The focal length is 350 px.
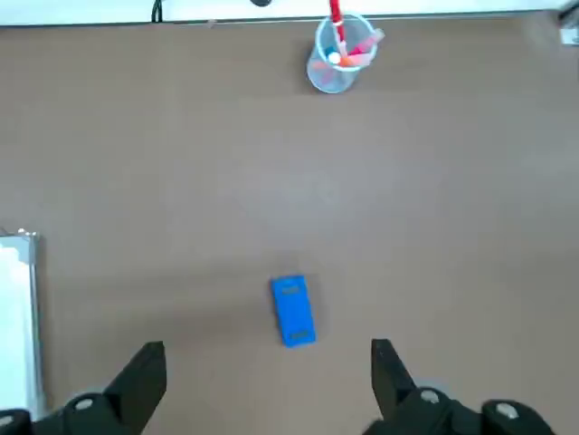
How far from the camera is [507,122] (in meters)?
0.628

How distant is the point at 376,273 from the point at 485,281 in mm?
201

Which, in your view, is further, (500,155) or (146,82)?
(500,155)

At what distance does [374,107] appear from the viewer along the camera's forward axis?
1.987 feet

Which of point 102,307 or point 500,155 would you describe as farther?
point 500,155

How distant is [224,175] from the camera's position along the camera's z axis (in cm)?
58.0

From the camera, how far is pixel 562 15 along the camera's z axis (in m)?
0.638

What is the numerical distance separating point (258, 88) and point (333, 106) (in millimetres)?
131

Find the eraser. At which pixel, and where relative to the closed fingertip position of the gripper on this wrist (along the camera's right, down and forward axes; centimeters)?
(291, 311), offset (1.0, 9.2, 40.1)

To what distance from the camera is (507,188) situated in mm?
627

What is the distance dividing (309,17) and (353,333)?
1.792ft

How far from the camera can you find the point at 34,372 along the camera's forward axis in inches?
21.24

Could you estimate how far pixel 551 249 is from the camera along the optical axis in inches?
24.94

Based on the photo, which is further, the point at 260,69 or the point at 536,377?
the point at 536,377

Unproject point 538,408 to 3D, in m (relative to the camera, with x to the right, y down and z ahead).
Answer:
(0.447, 0.340, 0.627)

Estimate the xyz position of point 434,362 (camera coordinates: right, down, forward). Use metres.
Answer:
(0.252, 0.252, 0.610)

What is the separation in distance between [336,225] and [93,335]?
433 mm

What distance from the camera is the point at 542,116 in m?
0.635
